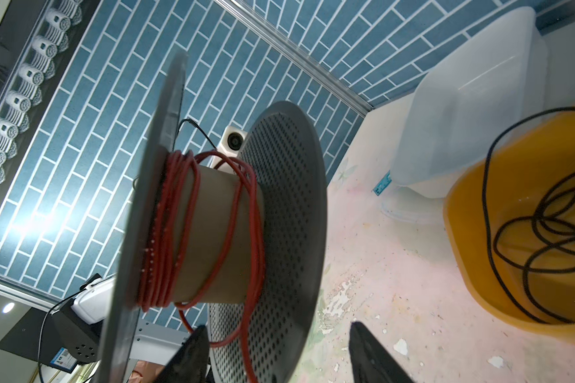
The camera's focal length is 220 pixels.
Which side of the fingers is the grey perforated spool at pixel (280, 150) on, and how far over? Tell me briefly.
Probably 0.005 meters to the right.

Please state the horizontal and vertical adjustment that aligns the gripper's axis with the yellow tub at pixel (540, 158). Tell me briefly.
You'd move 0.262 meters to the right and 0.029 meters up.

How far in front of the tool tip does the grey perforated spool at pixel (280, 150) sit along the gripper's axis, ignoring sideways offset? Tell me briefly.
Around 0.068 meters to go.

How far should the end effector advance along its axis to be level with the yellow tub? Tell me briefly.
0.152 meters.

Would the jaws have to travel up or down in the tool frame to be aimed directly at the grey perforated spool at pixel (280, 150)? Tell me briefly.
Move the gripper up.

